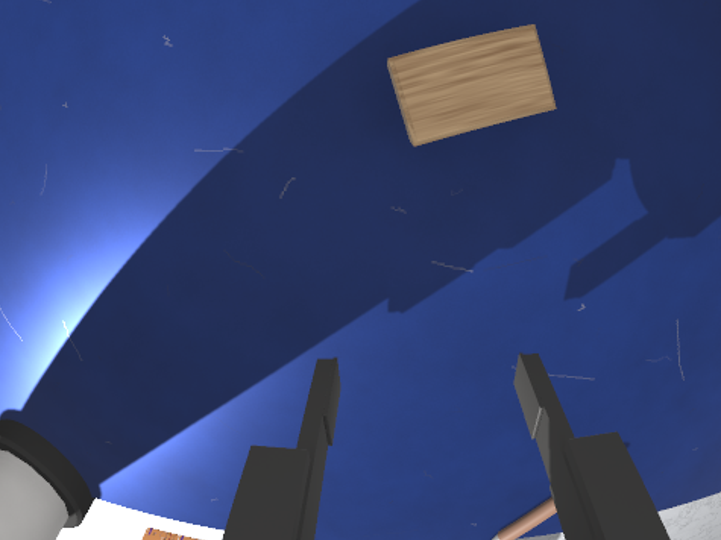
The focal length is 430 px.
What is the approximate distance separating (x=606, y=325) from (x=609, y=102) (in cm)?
9.6

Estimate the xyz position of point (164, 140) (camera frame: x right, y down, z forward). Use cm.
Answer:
(-7.4, -4.7, 14.5)

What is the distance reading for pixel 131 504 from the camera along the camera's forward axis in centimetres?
22.9

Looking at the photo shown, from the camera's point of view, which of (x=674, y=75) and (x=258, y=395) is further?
(x=258, y=395)

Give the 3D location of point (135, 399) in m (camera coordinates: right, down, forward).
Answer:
(-0.115, 0.066, 0.192)

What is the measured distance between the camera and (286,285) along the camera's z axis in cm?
16.4

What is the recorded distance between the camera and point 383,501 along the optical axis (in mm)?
211

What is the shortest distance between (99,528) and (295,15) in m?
2.559

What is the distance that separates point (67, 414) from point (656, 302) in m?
0.316

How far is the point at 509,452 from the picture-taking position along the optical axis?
19.5cm

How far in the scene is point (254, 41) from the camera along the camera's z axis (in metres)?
0.131

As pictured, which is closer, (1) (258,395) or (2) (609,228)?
(2) (609,228)

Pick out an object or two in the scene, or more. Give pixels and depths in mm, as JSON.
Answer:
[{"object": "pen", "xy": [524, 524], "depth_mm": 209}, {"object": "block", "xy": [471, 84], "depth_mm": 115}]

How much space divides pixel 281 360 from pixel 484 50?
0.461ft

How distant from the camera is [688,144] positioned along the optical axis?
0.135m

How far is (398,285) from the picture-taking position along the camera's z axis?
0.533 feet

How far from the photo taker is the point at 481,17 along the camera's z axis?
12.4cm
